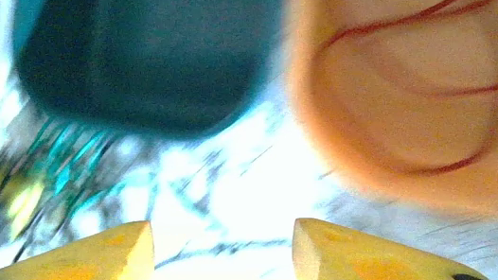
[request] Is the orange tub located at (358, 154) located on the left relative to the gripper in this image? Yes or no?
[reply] No.
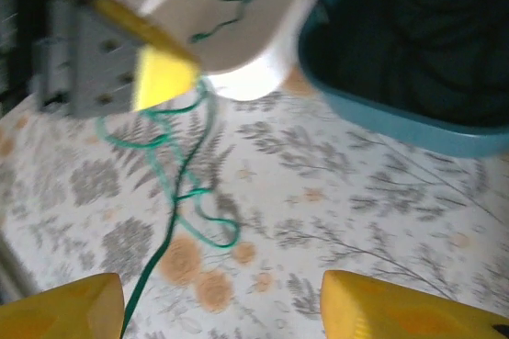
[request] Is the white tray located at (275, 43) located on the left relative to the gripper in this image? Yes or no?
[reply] No.
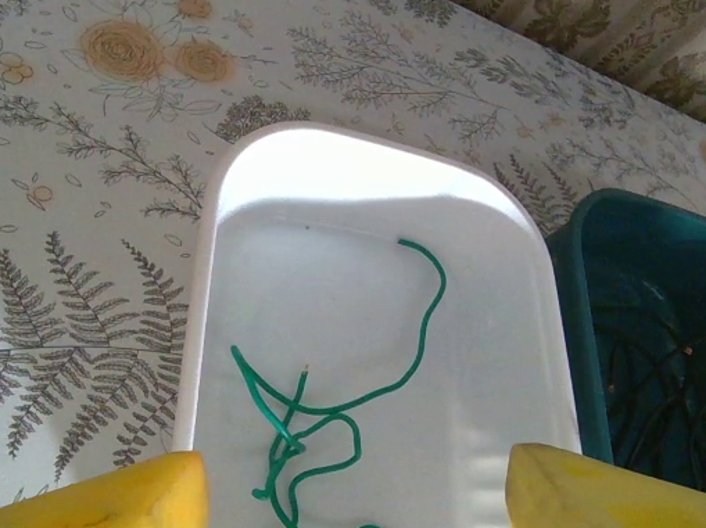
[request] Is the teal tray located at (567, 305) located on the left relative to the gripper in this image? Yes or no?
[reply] No.
